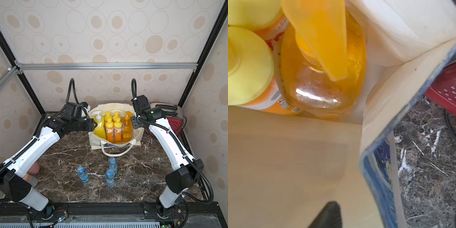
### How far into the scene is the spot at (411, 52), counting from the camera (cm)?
13 cm.

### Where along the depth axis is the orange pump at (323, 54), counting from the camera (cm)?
11 cm.

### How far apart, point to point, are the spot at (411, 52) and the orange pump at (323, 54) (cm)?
5 cm.

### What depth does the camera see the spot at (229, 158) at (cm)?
32 cm.

